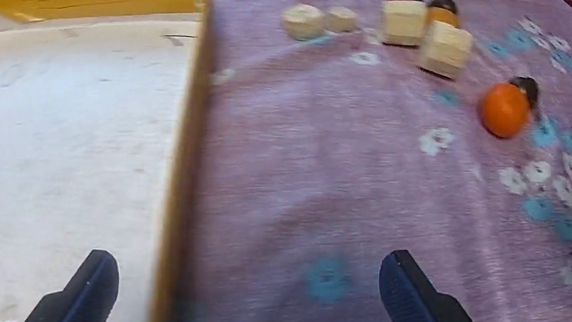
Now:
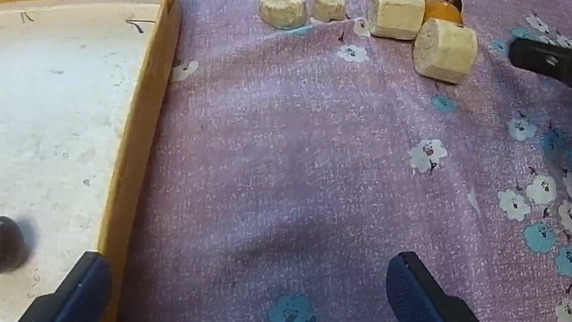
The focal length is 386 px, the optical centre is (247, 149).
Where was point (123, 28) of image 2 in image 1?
[162, 42]
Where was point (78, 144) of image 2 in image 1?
[129, 139]
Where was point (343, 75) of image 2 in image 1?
[358, 77]
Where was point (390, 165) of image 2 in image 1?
[404, 149]
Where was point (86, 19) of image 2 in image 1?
[127, 35]
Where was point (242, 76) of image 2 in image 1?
[272, 80]
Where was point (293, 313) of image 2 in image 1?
[328, 274]
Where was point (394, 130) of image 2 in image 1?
[405, 120]
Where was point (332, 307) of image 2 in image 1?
[361, 267]
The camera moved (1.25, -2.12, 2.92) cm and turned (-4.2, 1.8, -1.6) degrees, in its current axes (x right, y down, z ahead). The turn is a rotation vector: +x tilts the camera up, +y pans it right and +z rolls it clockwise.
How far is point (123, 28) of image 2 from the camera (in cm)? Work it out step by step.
Match in image 1: (162, 42)
Lens distortion: too large to triangulate
Depth ≈ 23.4 cm
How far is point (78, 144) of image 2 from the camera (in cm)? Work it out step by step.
Match in image 1: (129, 139)
Lens distortion: too large to triangulate
Depth ≈ 18.9 cm
